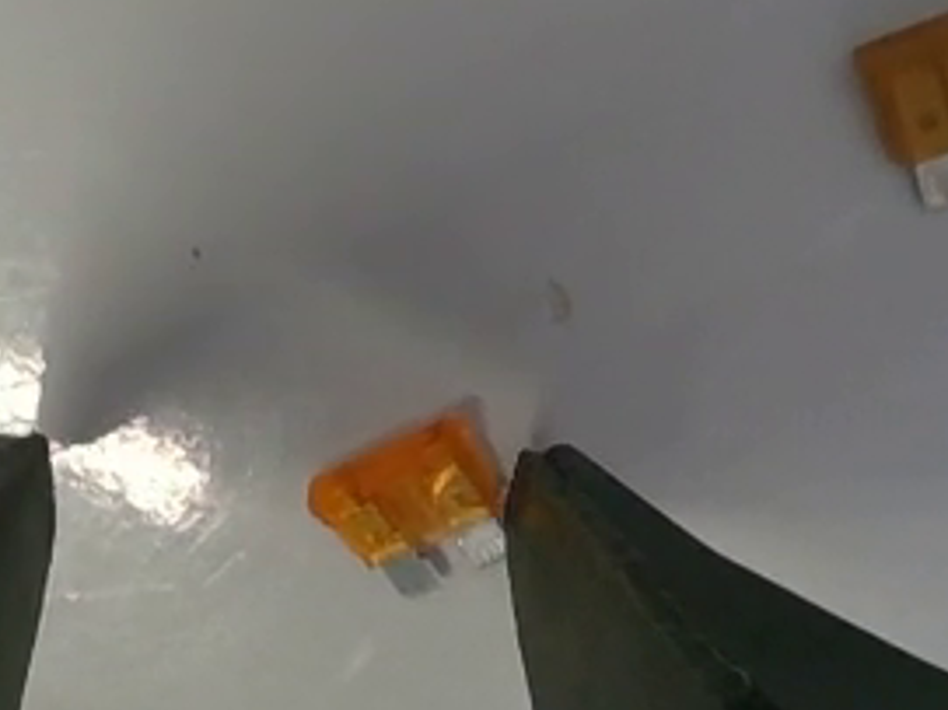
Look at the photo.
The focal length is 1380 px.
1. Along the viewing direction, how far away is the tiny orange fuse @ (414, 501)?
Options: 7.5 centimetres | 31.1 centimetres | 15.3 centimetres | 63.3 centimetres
15.3 centimetres
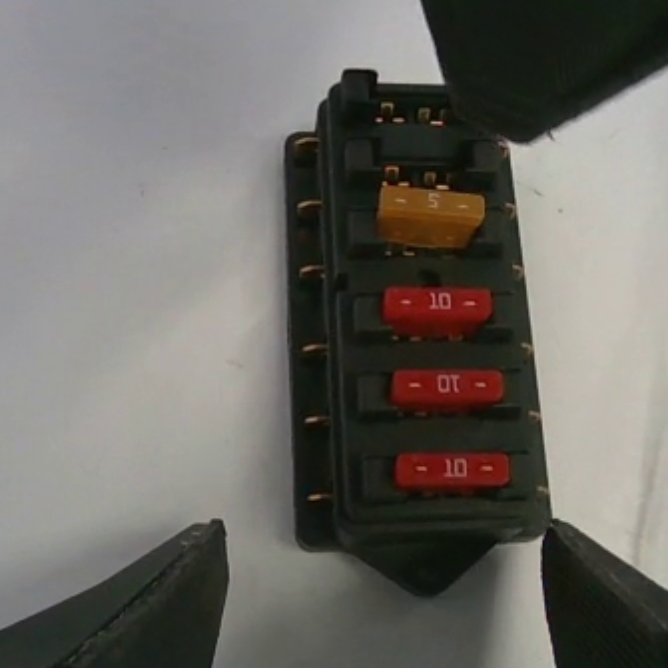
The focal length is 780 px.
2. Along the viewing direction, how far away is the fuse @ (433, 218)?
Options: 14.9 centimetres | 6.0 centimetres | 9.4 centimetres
14.9 centimetres
